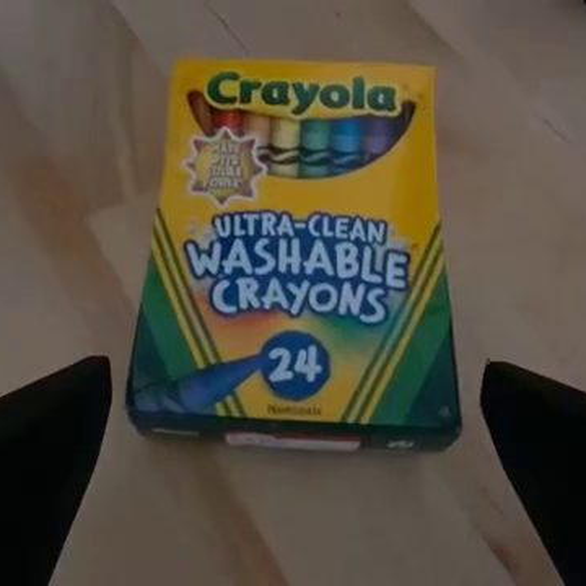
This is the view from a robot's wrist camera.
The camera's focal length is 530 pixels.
distance camera to the green-and-yellow crayon box located at (293, 347): 11 cm
